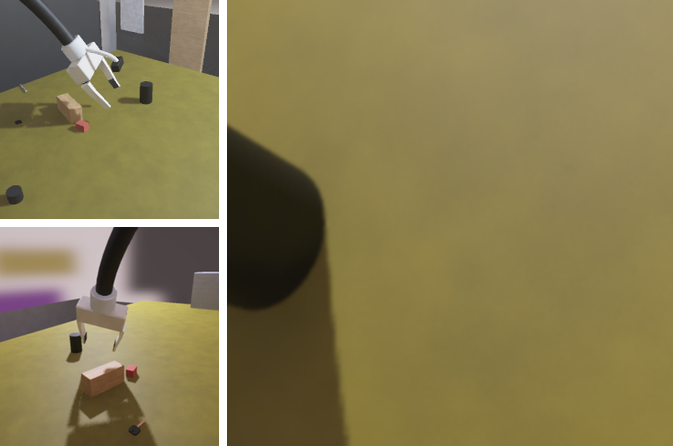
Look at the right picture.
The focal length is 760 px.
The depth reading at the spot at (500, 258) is 19.7 cm.
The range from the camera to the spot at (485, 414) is 18.7 cm.
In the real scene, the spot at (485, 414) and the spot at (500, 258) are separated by 4.0 cm, point to point.
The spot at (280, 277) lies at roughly 21.1 cm from the camera.
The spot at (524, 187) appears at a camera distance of 20.0 cm.
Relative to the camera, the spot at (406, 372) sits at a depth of 19.9 cm.
